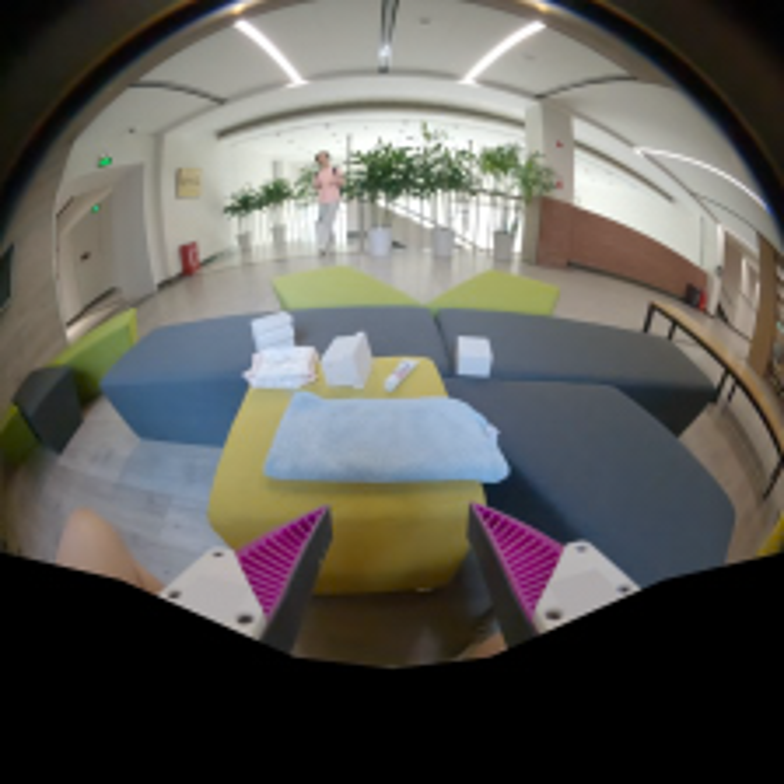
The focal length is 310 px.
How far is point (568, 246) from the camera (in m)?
3.922
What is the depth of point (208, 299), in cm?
291.3
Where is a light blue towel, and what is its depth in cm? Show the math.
Location: (386, 442)
Endpoints: (274, 437), (495, 437)
Size in the image = 495 - 274 = 221 px
Actual size: about 35.6 cm
Depth = focal length * actual size / size in the image = 310 * 35.6 / 221 = 49.9 cm
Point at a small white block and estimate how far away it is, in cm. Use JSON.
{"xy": [474, 355], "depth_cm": 71.9}
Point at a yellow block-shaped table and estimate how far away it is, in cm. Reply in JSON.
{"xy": [351, 526], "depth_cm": 39.5}
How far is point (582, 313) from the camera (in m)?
2.433
